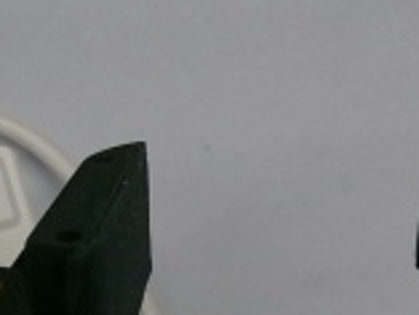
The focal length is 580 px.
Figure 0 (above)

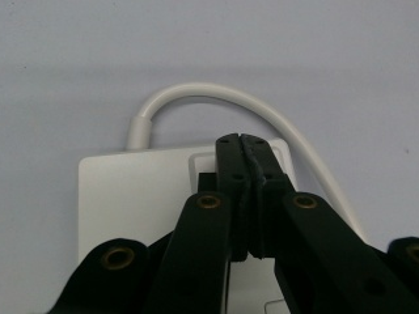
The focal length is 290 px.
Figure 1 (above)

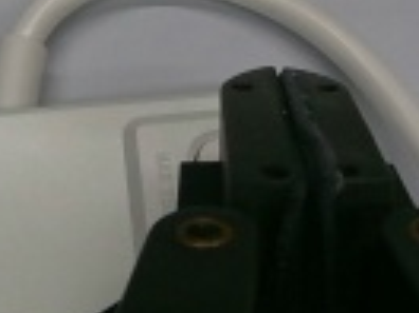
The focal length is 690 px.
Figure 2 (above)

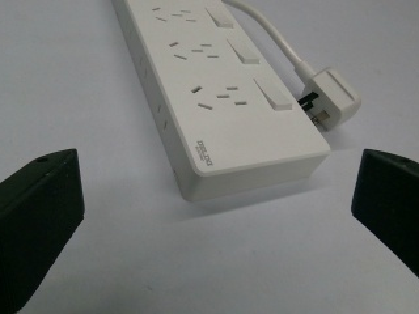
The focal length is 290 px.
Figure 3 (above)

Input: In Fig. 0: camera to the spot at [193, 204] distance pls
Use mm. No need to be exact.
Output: 238 mm
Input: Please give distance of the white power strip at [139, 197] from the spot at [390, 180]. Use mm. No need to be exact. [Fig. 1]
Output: 129 mm
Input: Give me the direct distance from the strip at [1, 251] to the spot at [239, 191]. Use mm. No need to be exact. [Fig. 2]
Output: 51 mm
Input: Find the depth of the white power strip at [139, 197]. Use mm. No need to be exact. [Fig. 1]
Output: 108 mm
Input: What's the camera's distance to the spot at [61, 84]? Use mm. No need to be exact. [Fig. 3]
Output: 170 mm
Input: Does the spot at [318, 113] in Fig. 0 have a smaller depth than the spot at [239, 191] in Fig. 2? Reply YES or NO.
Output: NO
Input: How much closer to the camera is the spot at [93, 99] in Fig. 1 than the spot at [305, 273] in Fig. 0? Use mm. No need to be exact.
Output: 83 mm
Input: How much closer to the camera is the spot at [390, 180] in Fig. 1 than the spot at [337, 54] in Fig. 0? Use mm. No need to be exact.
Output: 160 mm
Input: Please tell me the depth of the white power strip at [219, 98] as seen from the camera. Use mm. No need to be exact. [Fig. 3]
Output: 164 mm
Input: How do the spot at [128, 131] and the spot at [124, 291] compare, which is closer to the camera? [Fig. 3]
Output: the spot at [124, 291]
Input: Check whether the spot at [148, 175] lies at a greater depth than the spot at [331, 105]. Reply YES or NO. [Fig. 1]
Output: NO
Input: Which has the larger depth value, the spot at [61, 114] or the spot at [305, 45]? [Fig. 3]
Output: the spot at [305, 45]
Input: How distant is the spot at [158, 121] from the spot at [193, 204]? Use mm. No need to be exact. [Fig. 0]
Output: 44 mm
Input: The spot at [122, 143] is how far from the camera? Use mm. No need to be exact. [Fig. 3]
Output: 157 mm
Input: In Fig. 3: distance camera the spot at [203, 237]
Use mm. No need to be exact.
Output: 137 mm
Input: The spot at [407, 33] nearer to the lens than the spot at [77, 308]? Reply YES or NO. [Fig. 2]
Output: NO
